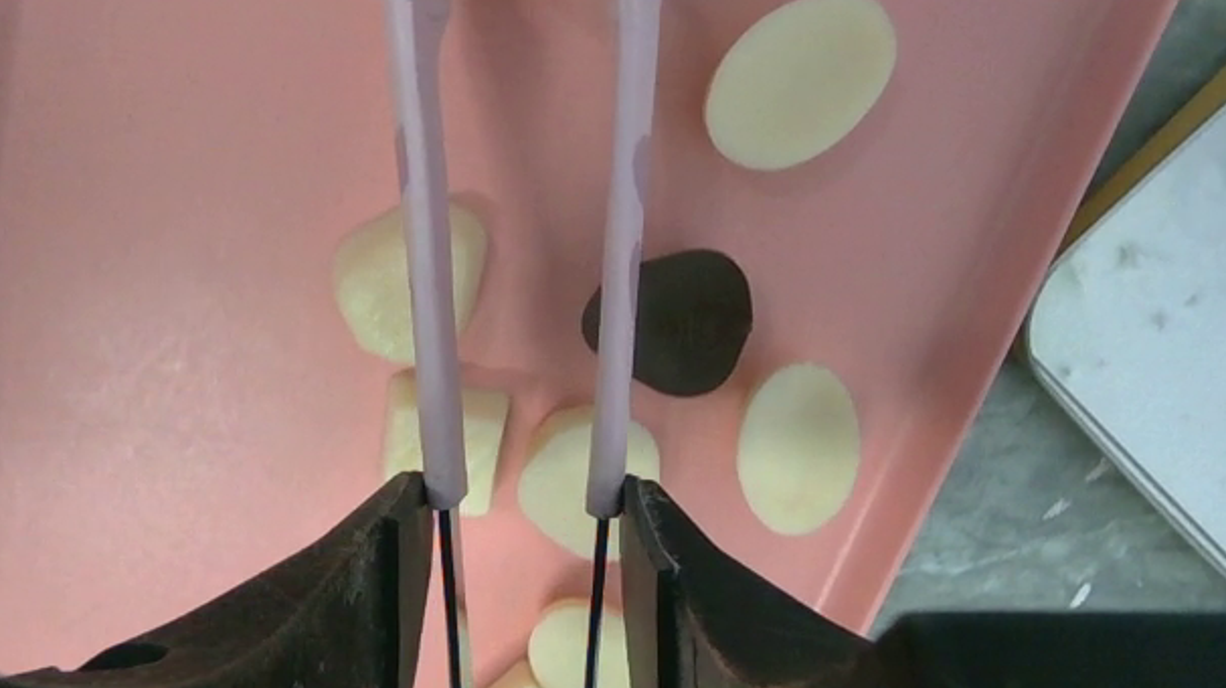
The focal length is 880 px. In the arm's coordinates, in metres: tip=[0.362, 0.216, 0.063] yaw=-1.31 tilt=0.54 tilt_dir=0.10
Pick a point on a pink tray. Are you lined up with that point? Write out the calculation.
Pink tray: pixel (138, 389)
Going straight down, the gripper lands at: (516, 401)
Error right in the picture ≈ -0.080 m
Error up in the picture ≈ 0.005 m
Picture right, in the arm's axes = (cos(yaw), sin(yaw)) = (cos(-1.31), sin(-1.31)) = (0.258, -0.966)
Picture up, in the arm's axes = (-sin(yaw), cos(yaw)) = (0.966, 0.258)
Move = error right × picture right + error up × picture up = -0.080 × (0.258, -0.966) + 0.005 × (0.966, 0.258) = (-0.016, 0.079) m
New position = tip + move = (0.362, 0.216) + (-0.016, 0.079) = (0.346, 0.295) m
Length of the move = √((-0.016)² + 0.079²) = 0.081 m
Lined up (within 0.02 m)? 0.081 ≥ 0.02, so no
